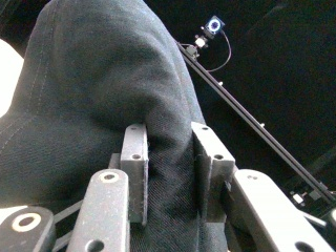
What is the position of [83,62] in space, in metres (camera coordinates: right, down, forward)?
(-0.044, -0.033, 0.116)

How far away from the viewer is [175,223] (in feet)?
0.28

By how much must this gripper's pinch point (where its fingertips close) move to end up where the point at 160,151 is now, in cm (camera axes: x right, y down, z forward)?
(-0.2, 0.3, -2.1)

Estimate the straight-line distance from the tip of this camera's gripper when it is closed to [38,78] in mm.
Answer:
87

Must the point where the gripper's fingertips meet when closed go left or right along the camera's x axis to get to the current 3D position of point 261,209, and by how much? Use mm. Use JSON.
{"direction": "right", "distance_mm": 24}

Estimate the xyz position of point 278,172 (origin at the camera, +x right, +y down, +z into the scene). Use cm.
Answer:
(57.9, 24.6, 125.3)

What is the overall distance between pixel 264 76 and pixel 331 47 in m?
0.31

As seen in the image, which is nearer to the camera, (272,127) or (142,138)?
(142,138)

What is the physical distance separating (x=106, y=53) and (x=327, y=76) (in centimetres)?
133.7

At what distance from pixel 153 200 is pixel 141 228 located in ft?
0.04

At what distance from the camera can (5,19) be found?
51.56 inches

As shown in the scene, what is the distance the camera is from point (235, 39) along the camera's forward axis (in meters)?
1.20

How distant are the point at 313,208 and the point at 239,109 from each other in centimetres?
65.2

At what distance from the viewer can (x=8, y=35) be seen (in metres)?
1.38

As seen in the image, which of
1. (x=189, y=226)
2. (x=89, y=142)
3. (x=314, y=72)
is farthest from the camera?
(x=314, y=72)

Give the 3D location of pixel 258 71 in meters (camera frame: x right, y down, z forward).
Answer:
(0.459, -0.281, 1.205)

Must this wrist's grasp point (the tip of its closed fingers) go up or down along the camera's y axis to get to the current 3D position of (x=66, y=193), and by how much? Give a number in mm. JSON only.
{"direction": "down", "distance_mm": 25}

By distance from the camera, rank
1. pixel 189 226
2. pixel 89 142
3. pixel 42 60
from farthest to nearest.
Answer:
1. pixel 42 60
2. pixel 89 142
3. pixel 189 226

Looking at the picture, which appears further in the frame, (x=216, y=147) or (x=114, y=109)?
(x=114, y=109)

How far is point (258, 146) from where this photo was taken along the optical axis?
1.24 metres

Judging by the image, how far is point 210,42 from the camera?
122.3cm

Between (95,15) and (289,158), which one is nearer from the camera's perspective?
(95,15)

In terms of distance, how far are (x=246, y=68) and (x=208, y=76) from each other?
206 mm

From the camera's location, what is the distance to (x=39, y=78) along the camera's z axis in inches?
5.13

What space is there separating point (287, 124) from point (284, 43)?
15.86 inches

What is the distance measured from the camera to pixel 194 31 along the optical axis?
48.10 inches

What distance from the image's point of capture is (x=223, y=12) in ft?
3.90
